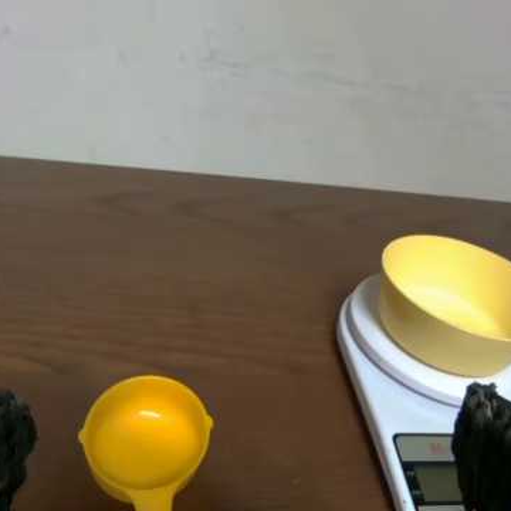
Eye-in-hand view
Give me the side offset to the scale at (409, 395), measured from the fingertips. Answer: Right: 10.5 cm
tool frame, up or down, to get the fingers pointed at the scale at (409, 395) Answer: Down
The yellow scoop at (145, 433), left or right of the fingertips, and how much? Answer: Left: 5.7 cm
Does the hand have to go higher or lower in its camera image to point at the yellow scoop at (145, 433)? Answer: Down
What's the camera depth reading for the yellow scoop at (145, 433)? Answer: 25.9 cm
